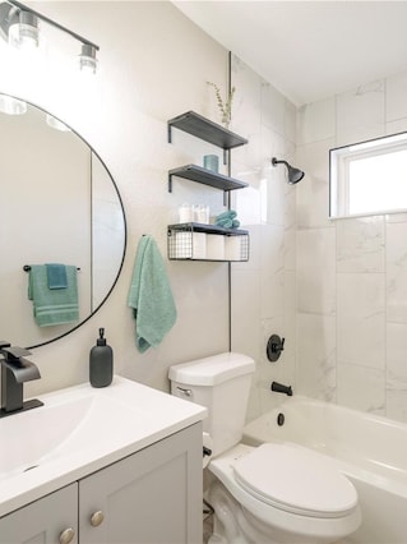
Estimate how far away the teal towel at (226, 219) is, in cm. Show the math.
Opposite edges: (214, 221), (240, 221)
Actual size ≈ 13.2 cm
Size in pixels = 240 − 214 = 26 px
Focal length ≈ 320 px
Depth = focal length × actual size ÷ size in pixels = 320 × 13.2 ÷ 26 = 162.5 cm
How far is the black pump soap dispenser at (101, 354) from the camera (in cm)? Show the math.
Opposite edges: (101, 327), (101, 388)
Actual size ≈ 21.7 cm
Size in pixels = 388 − 327 = 61 px
Depth = focal length × actual size ÷ size in pixels = 320 × 21.7 ÷ 61 = 113.8 cm
